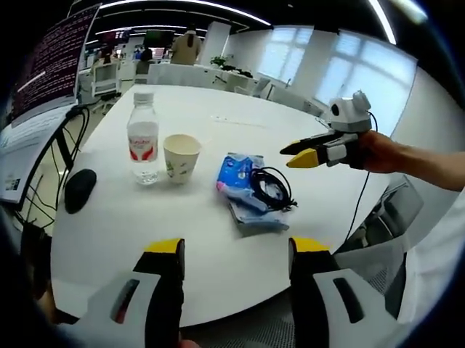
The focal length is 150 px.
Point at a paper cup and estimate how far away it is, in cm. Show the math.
Position in the image: (182, 148)
Opposite edges: (182, 134), (182, 183)
Size in pixels = 183 - 134 = 49 px
Physical size ~ 9.4 cm
Distance = focal length * physical size / size in pixels = 150 * 9.4 / 49 = 28.8 cm
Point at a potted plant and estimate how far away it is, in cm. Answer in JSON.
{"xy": [219, 61], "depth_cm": 298.4}
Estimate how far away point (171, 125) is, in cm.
45.5
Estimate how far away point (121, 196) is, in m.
0.221
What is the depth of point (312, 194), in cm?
39.6
